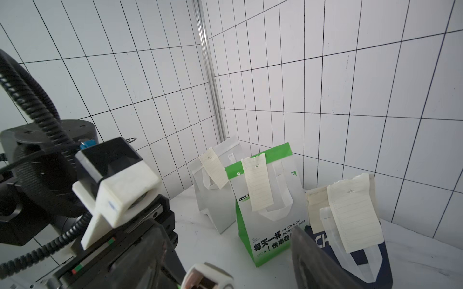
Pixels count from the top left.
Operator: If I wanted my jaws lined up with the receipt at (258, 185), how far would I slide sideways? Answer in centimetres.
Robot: right by 8.7 cm
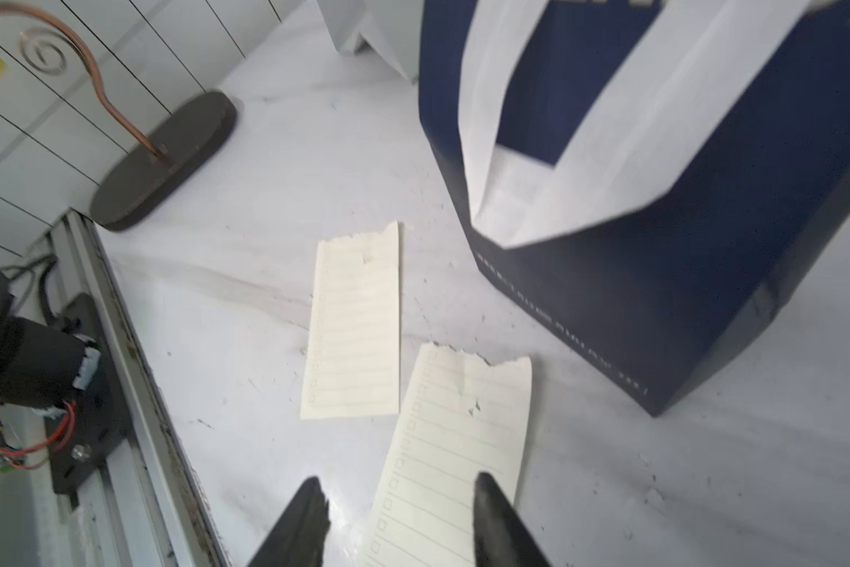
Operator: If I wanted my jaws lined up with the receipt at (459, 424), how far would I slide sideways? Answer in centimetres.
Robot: right by 3.4 cm
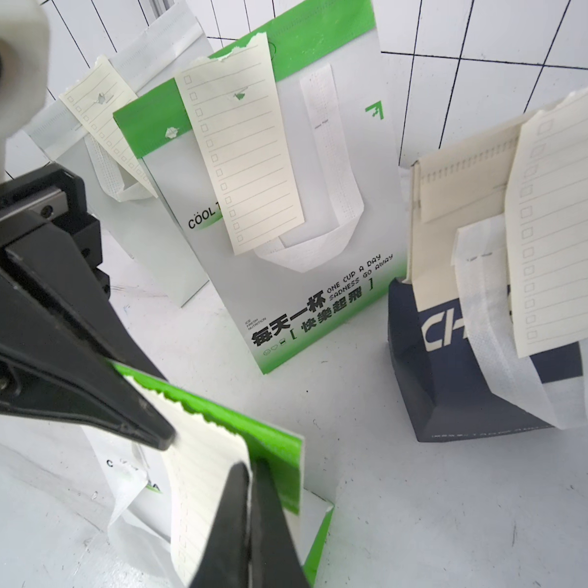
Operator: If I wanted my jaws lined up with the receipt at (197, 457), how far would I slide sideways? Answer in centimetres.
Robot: left by 1.7 cm
